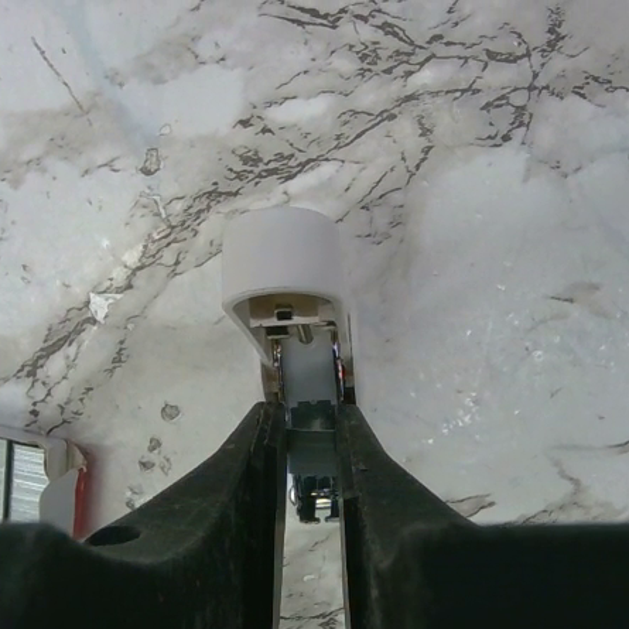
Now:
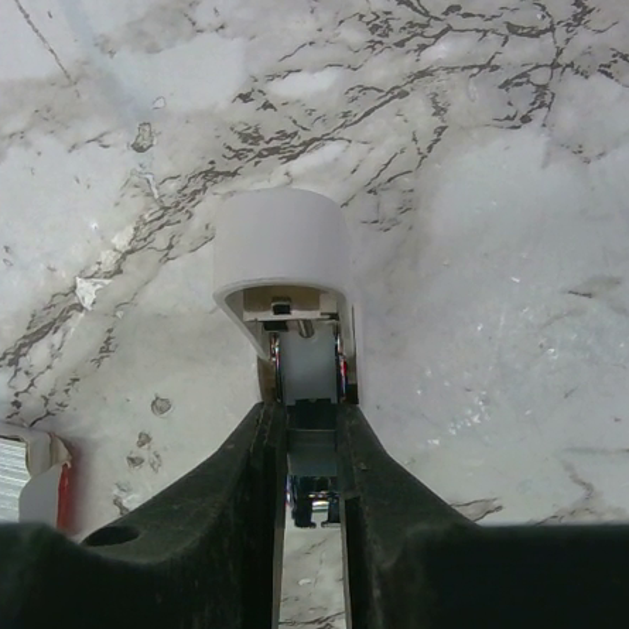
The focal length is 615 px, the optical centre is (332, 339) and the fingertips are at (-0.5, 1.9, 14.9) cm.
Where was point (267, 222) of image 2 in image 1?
[269, 237]
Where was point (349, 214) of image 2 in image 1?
[344, 228]
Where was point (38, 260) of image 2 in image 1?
[54, 277]
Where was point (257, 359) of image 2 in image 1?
[261, 365]
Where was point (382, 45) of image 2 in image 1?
[371, 73]
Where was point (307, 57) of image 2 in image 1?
[302, 84]
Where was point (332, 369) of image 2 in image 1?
[331, 373]
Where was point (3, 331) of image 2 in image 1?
[21, 344]
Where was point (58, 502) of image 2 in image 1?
[75, 505]
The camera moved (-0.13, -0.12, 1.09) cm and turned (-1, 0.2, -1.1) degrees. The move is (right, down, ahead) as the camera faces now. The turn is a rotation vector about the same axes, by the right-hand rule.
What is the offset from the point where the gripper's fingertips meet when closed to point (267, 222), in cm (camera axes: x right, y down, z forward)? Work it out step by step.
Same point in image 1: (269, 237)
Lens distortion: small
With the camera's turn undone = (269, 237) rotated by (1, -0.2, 1.1) degrees = (269, 225)
Disparity in y = 225 - 222 = 3 px, too small to triangulate
Depth by eye ≈ 10.2 cm
Right of the camera = (x - centre x) * depth / focal length = (267 - 332) * 10.2 / 615 = -1.1 cm
Down from the camera = (y - centre y) * depth / focal length = (222 - 339) * 10.2 / 615 = -1.9 cm
Offset = (right, down, depth) - fingertips = (-1.1, -1.9, 10.2) - (-0.5, 1.9, 14.9) = (-0.6, -3.8, -4.7) cm
Is that point where the fingertips would close? no
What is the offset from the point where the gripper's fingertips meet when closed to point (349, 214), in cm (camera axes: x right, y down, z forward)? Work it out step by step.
Same point in image 1: (344, 228)
Lens distortion: small
With the camera's turn undone = (344, 228) rotated by (1, -0.2, 1.1) degrees = (344, 217)
Disparity in x = 344 - 349 = -5 px, too small to triangulate
Depth by eye ≈ 16.1 cm
Right of the camera = (x - centre x) * depth / focal length = (349 - 332) * 16.1 / 615 = 0.4 cm
Down from the camera = (y - centre y) * depth / focal length = (214 - 339) * 16.1 / 615 = -3.3 cm
Offset = (right, down, depth) - fingertips = (0.4, -3.3, 16.1) - (-0.5, 1.9, 14.9) = (0.9, -5.2, 1.2) cm
Is that point where the fingertips would close? no
